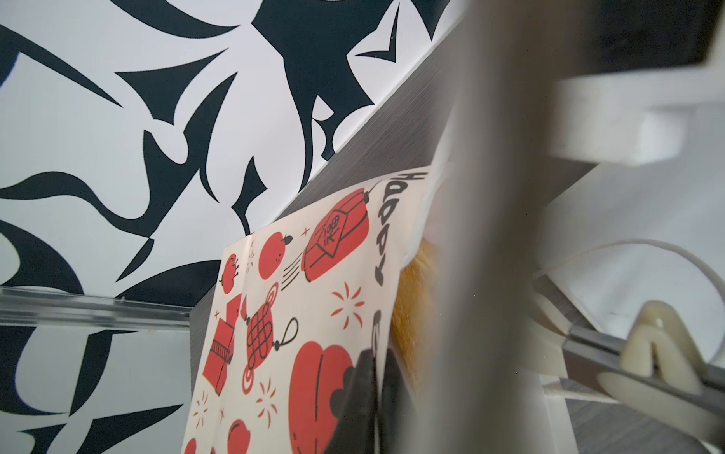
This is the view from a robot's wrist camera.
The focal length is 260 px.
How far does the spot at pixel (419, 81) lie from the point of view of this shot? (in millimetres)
358 millimetres
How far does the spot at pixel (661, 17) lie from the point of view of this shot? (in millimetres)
47 millimetres
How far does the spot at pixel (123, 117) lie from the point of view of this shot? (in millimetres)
312 millimetres
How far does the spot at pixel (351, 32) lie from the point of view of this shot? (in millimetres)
343 millimetres
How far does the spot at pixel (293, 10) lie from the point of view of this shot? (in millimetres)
307 millimetres
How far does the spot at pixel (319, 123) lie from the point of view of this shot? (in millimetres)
409 millimetres
